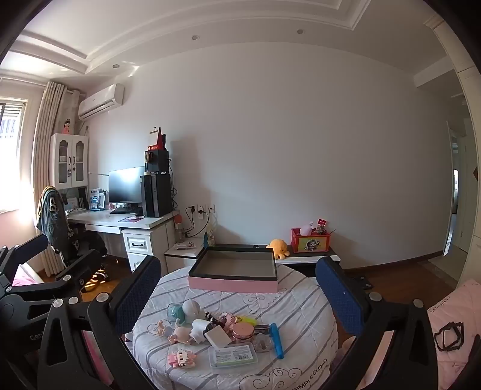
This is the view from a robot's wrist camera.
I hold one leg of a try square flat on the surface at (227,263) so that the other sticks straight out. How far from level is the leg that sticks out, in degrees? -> 88 deg
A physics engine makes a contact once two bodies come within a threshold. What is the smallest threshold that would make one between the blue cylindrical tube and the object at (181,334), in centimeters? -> 18 centimeters
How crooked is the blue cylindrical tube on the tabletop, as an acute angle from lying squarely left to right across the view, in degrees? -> 87 deg
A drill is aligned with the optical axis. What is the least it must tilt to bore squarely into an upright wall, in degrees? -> 7 deg
